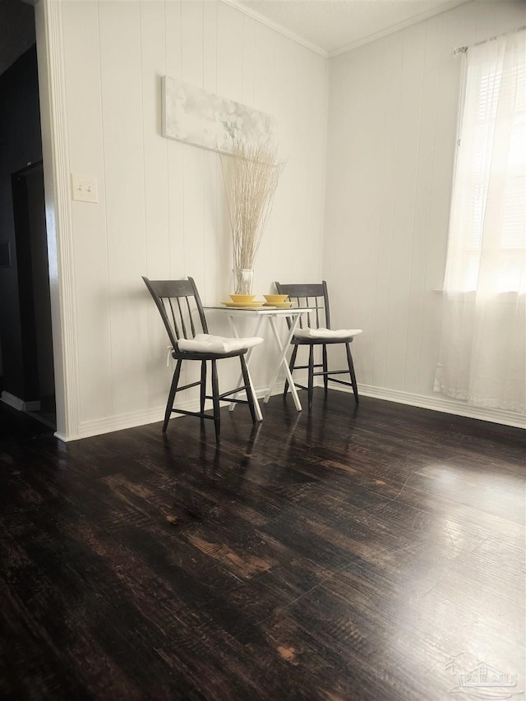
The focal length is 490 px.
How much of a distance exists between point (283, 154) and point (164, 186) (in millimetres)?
1111

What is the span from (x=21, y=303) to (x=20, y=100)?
1302mm

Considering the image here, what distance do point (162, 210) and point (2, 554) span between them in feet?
6.81

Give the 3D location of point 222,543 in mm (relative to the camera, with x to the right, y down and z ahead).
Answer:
(-136, 645, 1650)

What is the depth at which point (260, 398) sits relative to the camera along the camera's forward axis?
11.9 feet

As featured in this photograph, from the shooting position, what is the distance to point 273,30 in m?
3.51

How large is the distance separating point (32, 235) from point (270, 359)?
1863 millimetres

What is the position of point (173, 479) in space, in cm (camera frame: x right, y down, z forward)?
(-39, 57, 216)

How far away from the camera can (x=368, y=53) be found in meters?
3.69

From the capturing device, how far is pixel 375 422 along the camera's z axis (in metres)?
3.10

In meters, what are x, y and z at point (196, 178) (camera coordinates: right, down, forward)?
(-0.43, -1.10, 3.15)

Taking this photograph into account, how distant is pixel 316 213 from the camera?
13.2ft

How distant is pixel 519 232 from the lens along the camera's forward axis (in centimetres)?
296

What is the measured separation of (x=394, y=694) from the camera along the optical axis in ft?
3.49

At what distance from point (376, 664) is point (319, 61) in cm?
407

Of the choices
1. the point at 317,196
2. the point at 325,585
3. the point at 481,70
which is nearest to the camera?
the point at 325,585

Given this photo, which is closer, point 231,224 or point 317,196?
point 231,224

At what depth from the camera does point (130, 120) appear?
279 cm

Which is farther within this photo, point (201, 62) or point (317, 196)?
point (317, 196)

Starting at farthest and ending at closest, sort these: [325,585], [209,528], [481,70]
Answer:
[481,70] > [209,528] > [325,585]

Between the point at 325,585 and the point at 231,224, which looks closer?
the point at 325,585

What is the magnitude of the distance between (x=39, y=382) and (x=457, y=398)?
9.30 ft

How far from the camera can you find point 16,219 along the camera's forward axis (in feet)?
10.7
